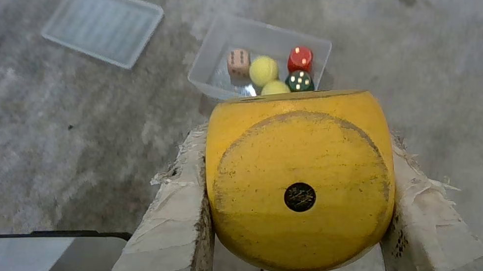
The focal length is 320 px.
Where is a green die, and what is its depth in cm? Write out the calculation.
Pixel: (299, 82)
Edges: (285, 81), (312, 80)
Size in pixels = sqrt((312 - 285)^2 + (81 - 80)^2) = 27 px
Physical size ≈ 5.6 cm
Depth = focal length * physical size / size in pixels = 320 * 5.6 / 27 = 66.4 cm
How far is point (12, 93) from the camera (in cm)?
76.2
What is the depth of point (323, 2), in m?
0.771
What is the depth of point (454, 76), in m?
0.702
